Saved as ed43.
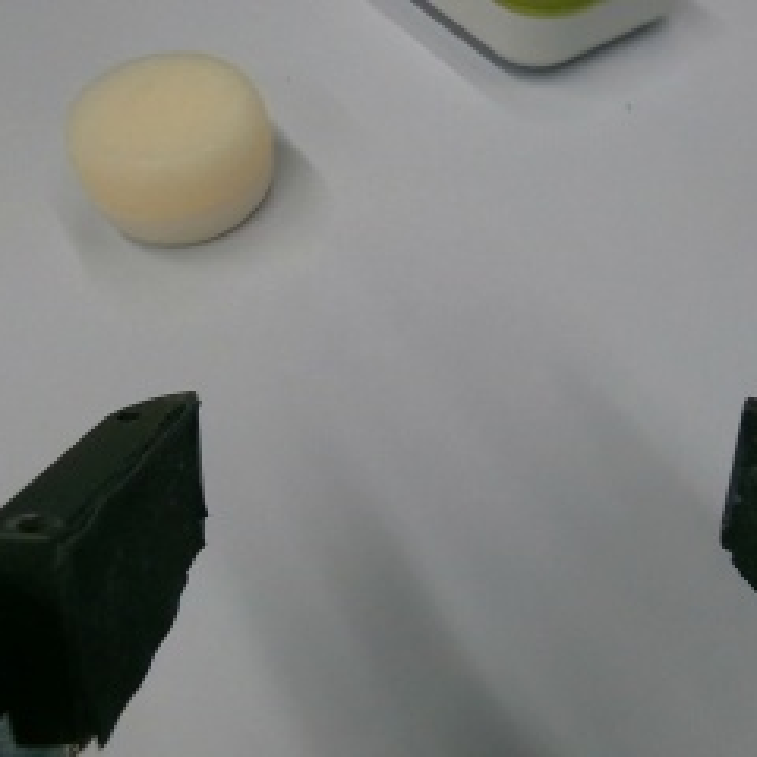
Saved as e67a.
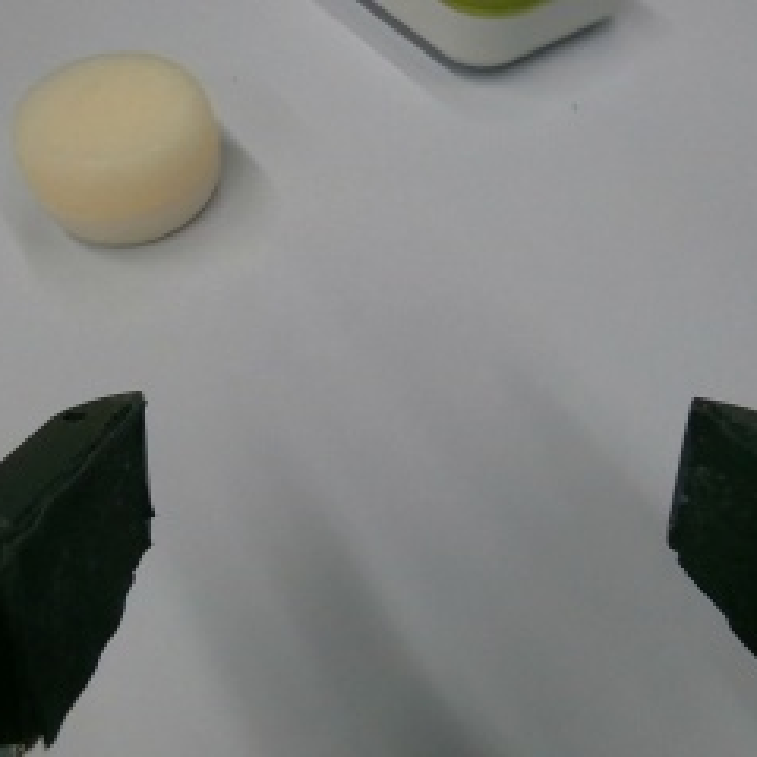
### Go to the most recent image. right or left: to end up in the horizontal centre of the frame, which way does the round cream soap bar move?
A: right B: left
A

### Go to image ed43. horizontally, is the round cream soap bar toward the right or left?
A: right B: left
B

